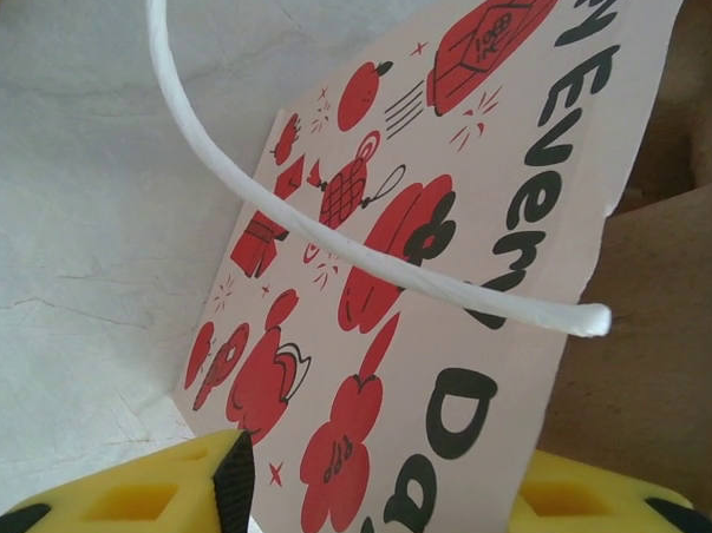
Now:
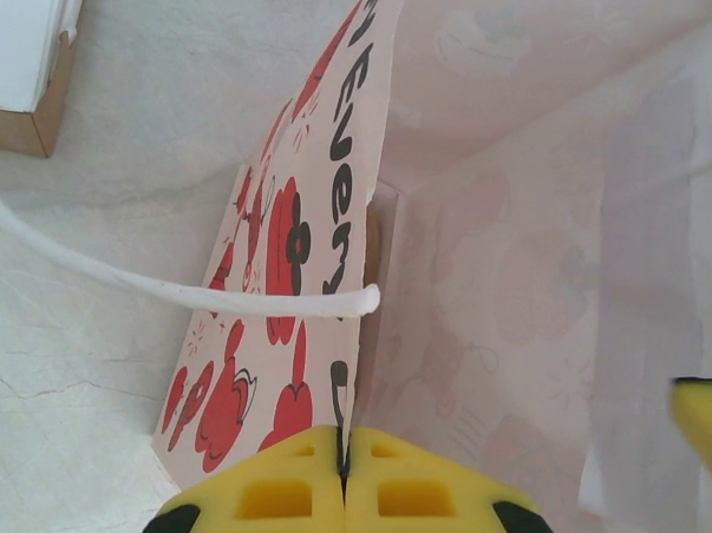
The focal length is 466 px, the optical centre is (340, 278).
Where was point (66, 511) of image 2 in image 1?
[14, 441]
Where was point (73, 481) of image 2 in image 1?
[22, 409]
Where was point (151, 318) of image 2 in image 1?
[116, 233]
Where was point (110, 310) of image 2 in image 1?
[67, 219]
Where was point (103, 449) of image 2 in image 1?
[58, 376]
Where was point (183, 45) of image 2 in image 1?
out of view
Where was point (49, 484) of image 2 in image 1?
out of view
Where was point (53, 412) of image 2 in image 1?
out of view
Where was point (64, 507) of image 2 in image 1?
[11, 437]
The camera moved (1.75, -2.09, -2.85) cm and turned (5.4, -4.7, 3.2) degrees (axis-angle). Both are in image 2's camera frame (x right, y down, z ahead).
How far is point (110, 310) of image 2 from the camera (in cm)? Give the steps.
Match in image 1: (67, 219)
Lens distortion: small
With the camera's turn undone = (67, 219) rotated by (-5.4, 4.7, -3.2) degrees = (116, 278)
Disparity in y = 278 - 310 = -32 px
Pixels from centre = 278 - 278 = 0 px
Depth = (focal length × move down - pixels from centre × move ahead) / disparity = (466 × (-2.09) - 0 × (-2.85)) / (-32) = (-973.94 - 0) / (-32) = -973.94 / (-32) = 30.4 cm
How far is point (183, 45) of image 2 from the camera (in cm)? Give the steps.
Match in image 1: out of view, so can't triangulate
Depth by eye ≈ 35.7 cm
